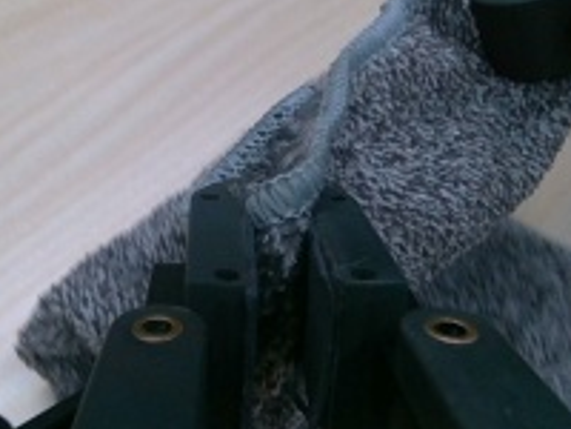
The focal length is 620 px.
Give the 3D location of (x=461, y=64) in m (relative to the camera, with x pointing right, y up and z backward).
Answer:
(0.036, 0.031, -0.133)

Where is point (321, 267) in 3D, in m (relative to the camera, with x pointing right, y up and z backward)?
(0.004, -0.007, -0.084)

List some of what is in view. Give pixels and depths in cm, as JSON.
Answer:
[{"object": "hem", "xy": [281, 195], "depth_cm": 9.7}]

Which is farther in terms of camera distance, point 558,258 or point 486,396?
point 558,258

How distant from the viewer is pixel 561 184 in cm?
22.9

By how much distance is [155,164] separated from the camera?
21.5 centimetres

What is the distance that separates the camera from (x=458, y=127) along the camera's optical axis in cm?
12.5

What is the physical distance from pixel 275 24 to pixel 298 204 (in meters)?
0.189

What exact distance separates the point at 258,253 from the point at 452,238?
0.039 m

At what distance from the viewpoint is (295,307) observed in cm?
9.5

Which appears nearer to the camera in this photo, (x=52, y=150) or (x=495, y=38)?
(x=495, y=38)

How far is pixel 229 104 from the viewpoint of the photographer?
236 millimetres

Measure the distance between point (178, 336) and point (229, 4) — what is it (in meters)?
0.231

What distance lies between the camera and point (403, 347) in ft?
0.235

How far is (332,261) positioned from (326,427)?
0.072 ft

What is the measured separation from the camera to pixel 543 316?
0.193 m

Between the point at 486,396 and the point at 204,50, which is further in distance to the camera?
the point at 204,50

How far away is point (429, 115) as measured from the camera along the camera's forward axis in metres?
0.123
